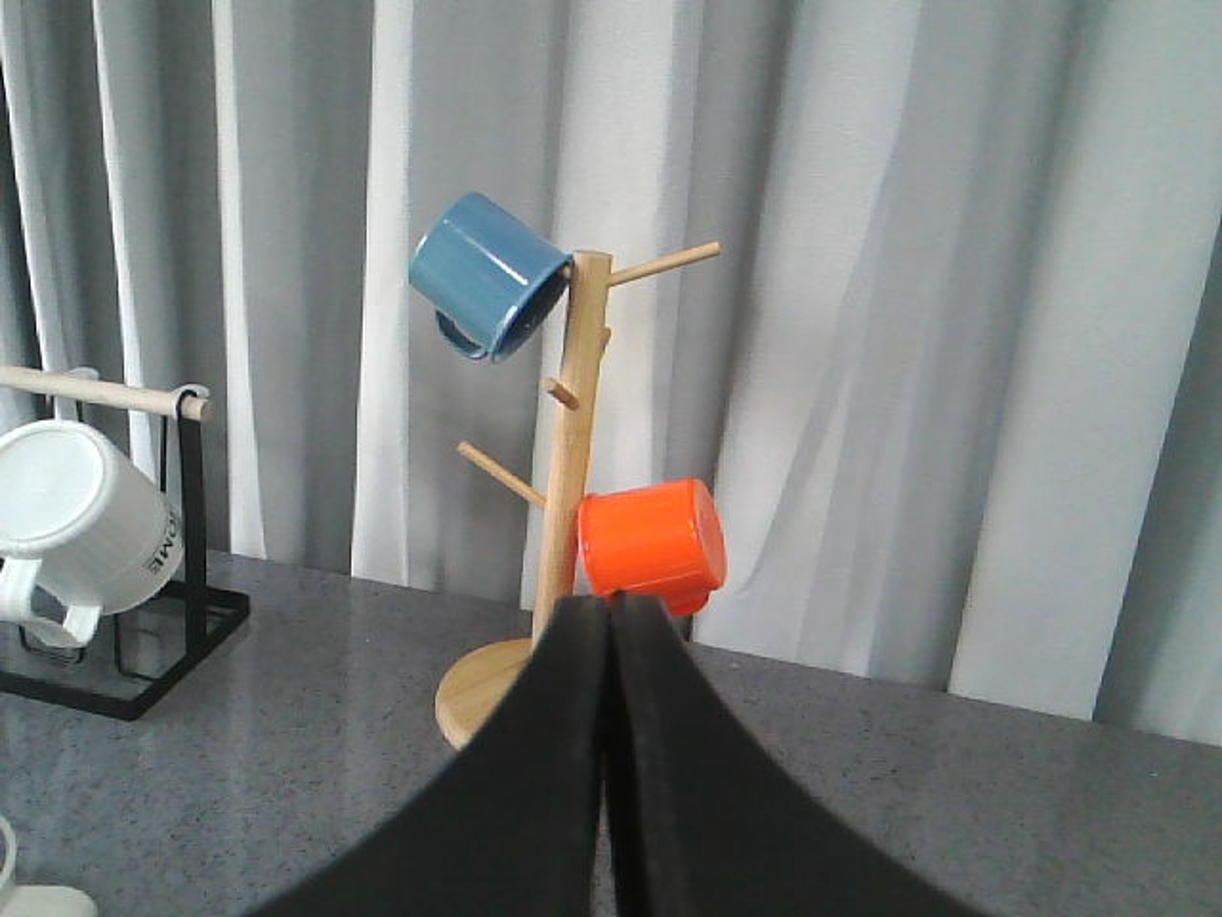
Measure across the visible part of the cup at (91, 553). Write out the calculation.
Actual size ~ 11.9 cm
Endpoints: (91, 428), (91, 635)
Size in pixels = 635 - 428 = 207 px
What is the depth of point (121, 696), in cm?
55.7
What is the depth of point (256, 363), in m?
0.686
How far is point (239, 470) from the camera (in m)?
0.726
